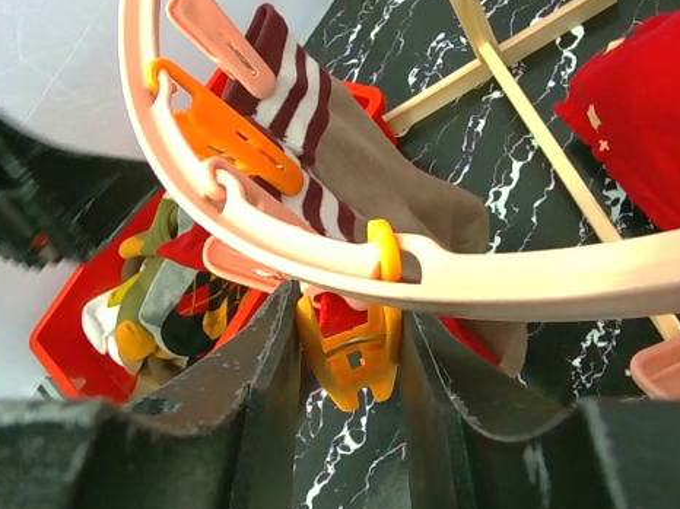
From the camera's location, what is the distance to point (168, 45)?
28.81 inches

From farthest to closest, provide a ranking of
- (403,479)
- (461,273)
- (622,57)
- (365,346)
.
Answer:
(403,479) → (622,57) → (365,346) → (461,273)

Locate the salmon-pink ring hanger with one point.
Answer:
[517,273]

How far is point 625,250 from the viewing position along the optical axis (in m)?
0.091

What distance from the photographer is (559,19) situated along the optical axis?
1.841 ft

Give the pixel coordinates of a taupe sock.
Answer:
(385, 175)

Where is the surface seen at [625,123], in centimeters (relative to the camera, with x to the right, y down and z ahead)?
(20.6, -9.4, 39.9)

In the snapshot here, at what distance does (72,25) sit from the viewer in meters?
0.649

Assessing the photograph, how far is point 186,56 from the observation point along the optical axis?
751mm

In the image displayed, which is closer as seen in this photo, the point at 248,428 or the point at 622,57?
the point at 248,428

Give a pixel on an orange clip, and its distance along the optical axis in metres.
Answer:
(232, 146), 0.175 metres

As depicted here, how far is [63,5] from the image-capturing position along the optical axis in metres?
0.636

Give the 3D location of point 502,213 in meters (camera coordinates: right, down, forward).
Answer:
(0.151, -0.038, 0.523)

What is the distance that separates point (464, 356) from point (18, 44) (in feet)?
2.254

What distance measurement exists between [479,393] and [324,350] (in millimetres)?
56

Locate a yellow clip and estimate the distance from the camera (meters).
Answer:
[350, 358], 0.140 meters

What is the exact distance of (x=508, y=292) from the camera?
0.097 metres

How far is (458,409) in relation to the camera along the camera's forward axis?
0.074 m

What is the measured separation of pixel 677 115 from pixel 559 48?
0.242m

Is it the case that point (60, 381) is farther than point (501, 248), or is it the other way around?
point (60, 381)

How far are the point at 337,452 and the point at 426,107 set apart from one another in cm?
36.4
